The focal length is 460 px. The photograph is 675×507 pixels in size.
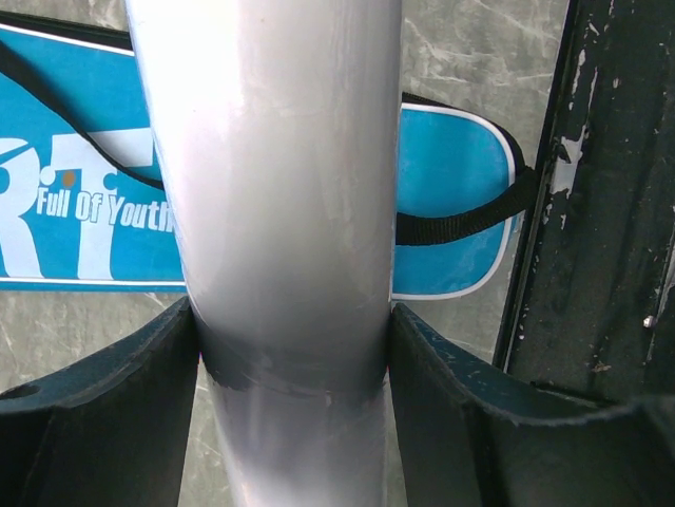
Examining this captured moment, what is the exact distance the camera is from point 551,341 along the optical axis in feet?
0.82

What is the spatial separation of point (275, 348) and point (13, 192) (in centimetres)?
30.4

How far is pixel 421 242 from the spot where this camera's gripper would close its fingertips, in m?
0.10

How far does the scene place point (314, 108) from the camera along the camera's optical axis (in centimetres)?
9.0

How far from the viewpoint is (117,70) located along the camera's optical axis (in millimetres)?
294

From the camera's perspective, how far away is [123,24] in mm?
307

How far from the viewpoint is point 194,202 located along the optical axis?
10.1cm

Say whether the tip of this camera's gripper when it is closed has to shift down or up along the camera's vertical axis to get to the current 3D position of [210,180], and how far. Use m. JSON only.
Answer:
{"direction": "up", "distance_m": 0.034}

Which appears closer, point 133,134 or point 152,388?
point 152,388

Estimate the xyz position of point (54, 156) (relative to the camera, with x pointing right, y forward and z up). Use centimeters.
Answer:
(-19.7, 30.6, 6.7)

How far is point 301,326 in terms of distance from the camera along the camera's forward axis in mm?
110

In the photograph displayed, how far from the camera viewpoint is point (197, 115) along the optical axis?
0.09 m

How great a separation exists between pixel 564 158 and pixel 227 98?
216 mm

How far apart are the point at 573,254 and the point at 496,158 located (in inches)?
2.65

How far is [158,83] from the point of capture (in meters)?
0.09

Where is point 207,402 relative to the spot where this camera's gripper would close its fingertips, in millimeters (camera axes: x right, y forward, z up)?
(-74, 149, -81)

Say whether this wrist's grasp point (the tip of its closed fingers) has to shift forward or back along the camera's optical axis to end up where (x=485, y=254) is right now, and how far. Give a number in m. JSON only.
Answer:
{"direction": "forward", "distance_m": 0.090}

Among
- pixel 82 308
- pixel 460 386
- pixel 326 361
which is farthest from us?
pixel 82 308

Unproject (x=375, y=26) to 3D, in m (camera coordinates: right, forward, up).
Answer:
(0.008, 0.091, 0.045)

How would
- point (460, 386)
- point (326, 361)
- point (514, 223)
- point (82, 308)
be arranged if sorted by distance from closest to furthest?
point (460, 386)
point (326, 361)
point (514, 223)
point (82, 308)

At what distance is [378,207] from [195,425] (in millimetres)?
251

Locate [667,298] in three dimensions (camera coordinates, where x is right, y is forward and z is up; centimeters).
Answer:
(16.7, 23.6, -2.3)

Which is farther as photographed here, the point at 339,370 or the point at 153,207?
the point at 153,207

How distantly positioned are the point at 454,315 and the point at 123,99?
25.1 cm

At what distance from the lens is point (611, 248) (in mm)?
244

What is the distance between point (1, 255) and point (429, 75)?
318mm

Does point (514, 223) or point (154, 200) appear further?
point (154, 200)
